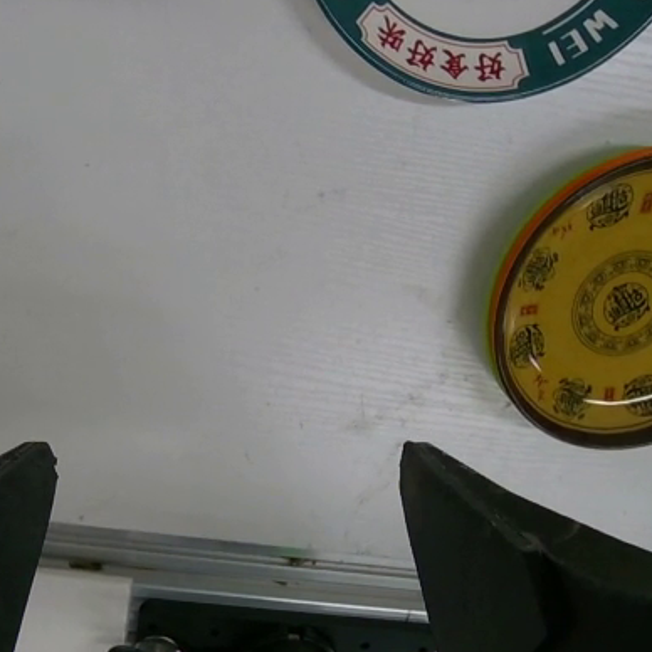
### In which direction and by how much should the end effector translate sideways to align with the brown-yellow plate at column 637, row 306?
20.2 cm right

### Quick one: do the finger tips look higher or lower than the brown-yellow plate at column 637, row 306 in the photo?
Lower

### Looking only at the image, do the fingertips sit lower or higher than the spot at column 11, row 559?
Higher

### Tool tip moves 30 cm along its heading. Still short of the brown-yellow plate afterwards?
No

